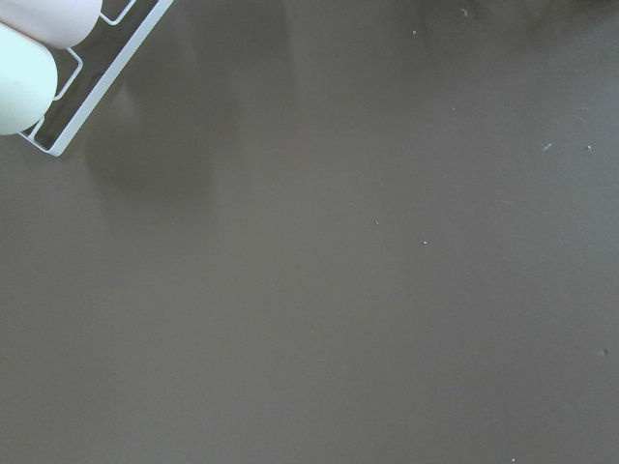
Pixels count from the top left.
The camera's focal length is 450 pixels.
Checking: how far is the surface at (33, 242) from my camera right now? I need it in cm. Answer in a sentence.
The estimated depth of the surface at (33, 242) from the camera is 40.5 centimeters.
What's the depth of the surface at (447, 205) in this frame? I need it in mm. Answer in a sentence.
From the lens, the surface at (447, 205) is about 373 millimeters away.
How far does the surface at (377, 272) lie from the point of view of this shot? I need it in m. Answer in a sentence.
The camera is separated from the surface at (377, 272) by 0.373 meters.
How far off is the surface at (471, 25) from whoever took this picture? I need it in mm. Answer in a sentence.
The range from the camera to the surface at (471, 25) is 388 millimeters.
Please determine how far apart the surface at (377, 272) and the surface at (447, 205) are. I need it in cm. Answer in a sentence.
The surface at (377, 272) and the surface at (447, 205) are 8.0 centimeters apart.
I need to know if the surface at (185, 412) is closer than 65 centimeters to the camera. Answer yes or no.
yes
